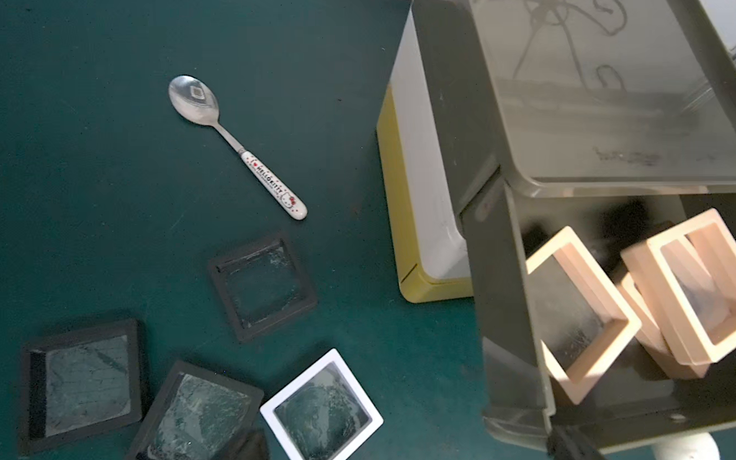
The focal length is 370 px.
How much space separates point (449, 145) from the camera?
0.22 m

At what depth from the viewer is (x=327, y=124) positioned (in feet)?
1.34

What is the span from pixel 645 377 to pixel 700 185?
0.354 ft

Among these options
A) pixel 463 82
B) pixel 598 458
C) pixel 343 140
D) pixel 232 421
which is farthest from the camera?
pixel 343 140

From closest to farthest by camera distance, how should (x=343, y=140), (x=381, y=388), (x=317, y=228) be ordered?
(x=381, y=388) < (x=317, y=228) < (x=343, y=140)

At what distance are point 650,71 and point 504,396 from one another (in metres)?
0.20

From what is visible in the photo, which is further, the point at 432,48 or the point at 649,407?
the point at 432,48

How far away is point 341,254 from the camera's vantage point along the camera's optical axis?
0.36 meters

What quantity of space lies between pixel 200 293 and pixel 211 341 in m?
0.04

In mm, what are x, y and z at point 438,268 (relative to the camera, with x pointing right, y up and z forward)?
(54, -27, 273)

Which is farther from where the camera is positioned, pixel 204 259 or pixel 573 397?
pixel 204 259

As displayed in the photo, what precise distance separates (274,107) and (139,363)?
0.824ft

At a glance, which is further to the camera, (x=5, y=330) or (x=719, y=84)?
(x=5, y=330)

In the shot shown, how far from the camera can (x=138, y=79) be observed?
392mm

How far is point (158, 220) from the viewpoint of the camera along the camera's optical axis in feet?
1.13

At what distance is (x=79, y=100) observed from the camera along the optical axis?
37.4 cm

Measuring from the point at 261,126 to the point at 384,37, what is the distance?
199mm

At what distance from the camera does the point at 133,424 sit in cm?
28.6

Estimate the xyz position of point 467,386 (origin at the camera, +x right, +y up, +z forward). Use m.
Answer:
(0.092, -0.134, 0.328)

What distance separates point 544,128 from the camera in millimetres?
181

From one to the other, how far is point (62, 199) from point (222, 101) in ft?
0.51

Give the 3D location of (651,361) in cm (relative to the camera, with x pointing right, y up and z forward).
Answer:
(17.4, -7.5, 20.7)

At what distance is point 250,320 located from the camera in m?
0.32
